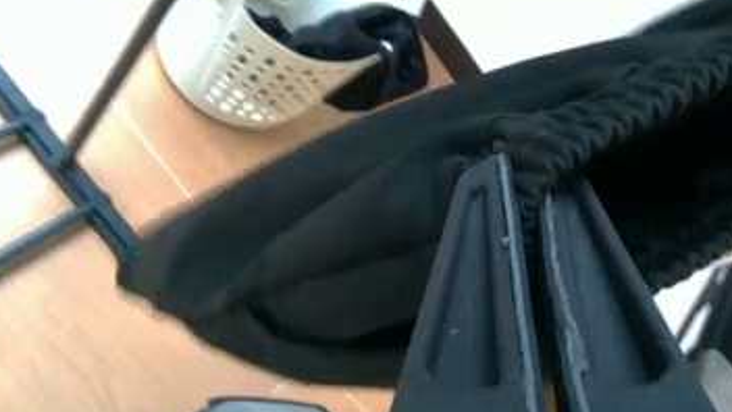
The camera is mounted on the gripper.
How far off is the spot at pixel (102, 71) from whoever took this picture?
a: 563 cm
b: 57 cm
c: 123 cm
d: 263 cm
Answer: c
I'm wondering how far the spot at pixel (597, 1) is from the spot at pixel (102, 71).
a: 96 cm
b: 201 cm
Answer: a
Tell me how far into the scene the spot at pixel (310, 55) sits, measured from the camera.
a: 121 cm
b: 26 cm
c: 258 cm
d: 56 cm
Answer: a
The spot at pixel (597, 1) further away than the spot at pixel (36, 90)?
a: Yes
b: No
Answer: a
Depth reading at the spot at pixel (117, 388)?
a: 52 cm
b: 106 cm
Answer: b
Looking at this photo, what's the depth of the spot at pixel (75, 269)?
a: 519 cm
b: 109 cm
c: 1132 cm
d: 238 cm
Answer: b
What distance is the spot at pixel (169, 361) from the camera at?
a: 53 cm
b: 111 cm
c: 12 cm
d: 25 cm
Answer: b
